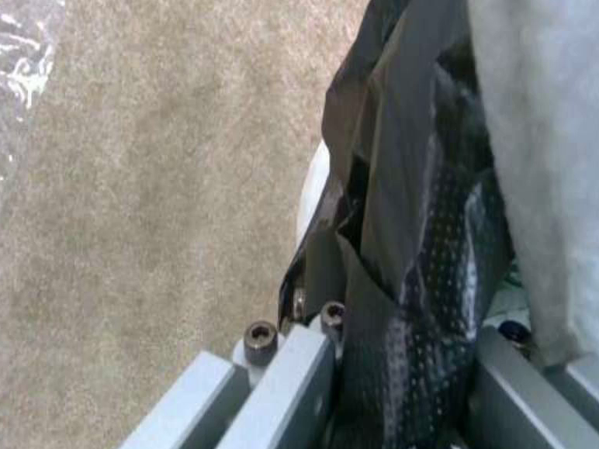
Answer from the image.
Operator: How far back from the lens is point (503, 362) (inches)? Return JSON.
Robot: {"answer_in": 3}
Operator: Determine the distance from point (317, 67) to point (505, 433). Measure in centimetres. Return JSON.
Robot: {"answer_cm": 42}
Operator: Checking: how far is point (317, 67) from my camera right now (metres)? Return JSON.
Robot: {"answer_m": 0.45}
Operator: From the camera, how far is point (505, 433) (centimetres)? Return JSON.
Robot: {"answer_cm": 7}
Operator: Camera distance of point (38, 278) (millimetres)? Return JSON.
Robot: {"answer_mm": 335}
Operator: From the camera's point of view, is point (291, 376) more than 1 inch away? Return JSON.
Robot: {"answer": true}
